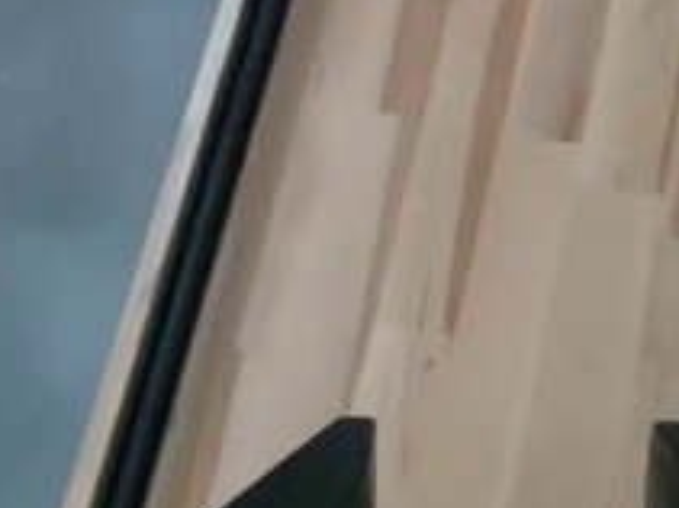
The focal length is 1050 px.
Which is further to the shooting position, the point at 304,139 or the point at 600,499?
the point at 304,139

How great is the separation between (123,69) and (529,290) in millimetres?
1356

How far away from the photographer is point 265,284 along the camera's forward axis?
568 millimetres

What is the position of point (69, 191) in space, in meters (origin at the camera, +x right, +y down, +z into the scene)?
(-0.426, -0.098, 1.711)

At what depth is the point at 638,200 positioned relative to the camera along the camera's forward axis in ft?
1.72

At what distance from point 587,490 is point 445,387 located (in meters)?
0.09

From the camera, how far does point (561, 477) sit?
48.8 cm

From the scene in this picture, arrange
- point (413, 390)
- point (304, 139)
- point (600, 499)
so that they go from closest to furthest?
point (600, 499) < point (413, 390) < point (304, 139)

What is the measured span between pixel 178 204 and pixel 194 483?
0.498 feet

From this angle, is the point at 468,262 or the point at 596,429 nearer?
the point at 596,429

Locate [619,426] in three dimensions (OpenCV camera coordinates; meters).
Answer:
(0.135, 0.083, 0.488)

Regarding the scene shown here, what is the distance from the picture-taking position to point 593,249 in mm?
522

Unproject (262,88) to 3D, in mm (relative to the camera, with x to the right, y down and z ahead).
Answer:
(-42, -94, 607)

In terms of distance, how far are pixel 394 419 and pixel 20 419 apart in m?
1.19

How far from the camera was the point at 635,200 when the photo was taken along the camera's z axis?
52.4 centimetres

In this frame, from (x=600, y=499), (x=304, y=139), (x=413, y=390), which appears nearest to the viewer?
(x=600, y=499)

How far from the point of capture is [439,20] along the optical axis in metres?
0.59

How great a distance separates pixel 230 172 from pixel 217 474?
166mm

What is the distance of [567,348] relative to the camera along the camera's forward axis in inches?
20.00

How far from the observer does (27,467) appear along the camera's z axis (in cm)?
156.3

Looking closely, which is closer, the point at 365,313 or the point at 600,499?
the point at 600,499

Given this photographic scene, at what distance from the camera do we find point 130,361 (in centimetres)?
55.7

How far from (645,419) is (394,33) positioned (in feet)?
0.85
